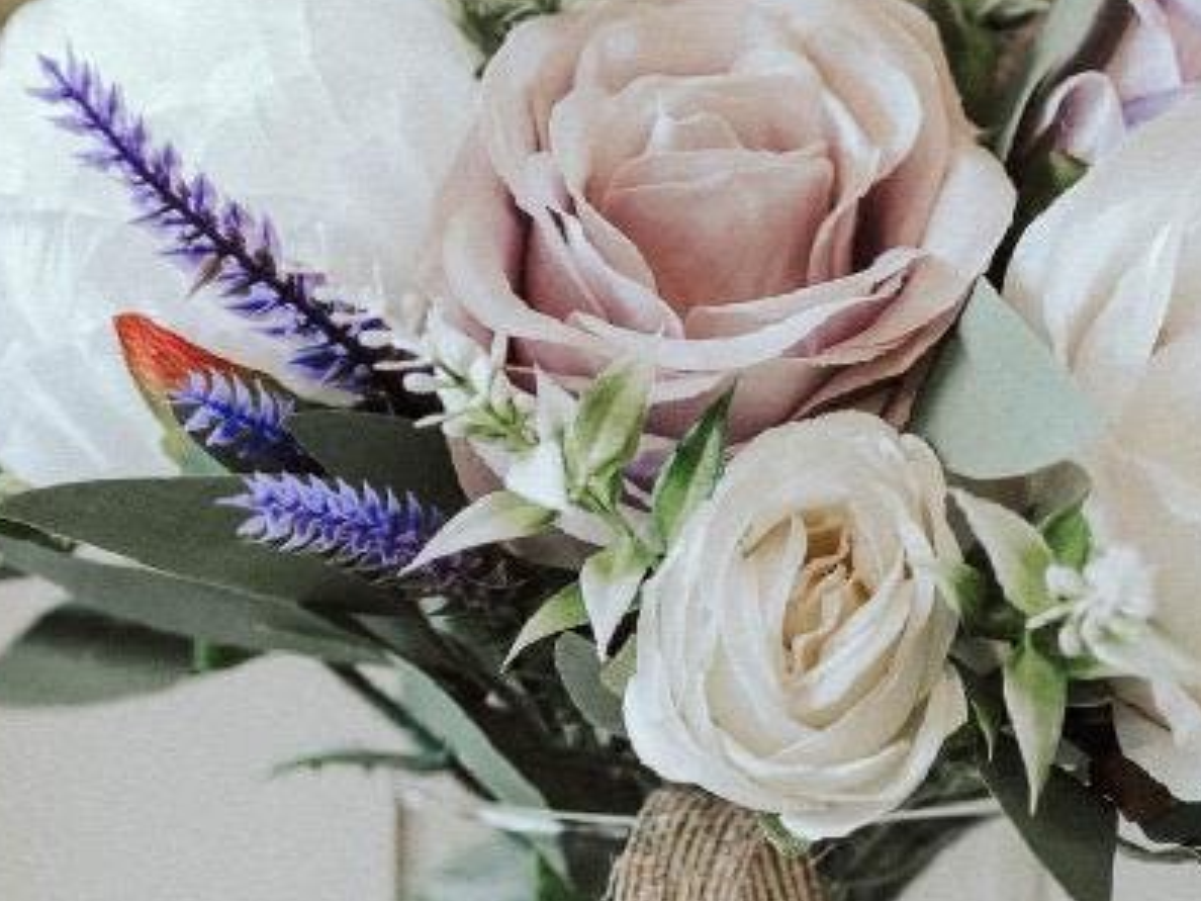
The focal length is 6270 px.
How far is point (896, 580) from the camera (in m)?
0.83
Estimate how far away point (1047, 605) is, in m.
0.83
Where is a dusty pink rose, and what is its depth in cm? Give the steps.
Position in the image: (720, 198)
Edges: (441, 210), (1002, 180)
Apparent span = √((1002 − 441)² + (210 − 180)²) = 562 px
Real span ≈ 7.6 cm
Depth = focal length × real span ÷ apparent span = 6270 × 7.6 ÷ 562 = 84.8 cm
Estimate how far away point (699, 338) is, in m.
0.84
